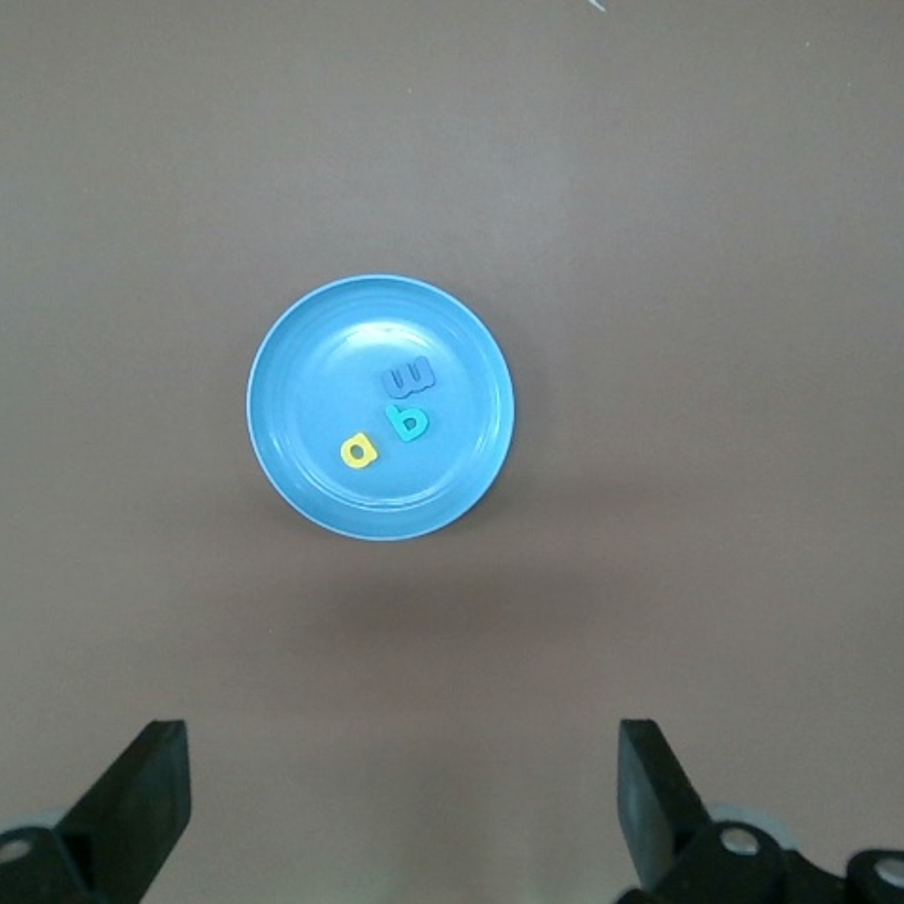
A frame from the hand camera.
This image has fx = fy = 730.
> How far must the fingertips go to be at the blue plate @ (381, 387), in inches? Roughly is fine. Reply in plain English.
That's about 16 in.
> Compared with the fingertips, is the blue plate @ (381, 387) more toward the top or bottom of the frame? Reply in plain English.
The blue plate @ (381, 387) is closer to the top edge than the fingertips.
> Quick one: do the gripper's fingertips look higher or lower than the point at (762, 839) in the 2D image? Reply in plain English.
The gripper's fingertips are higher in the 2D image.
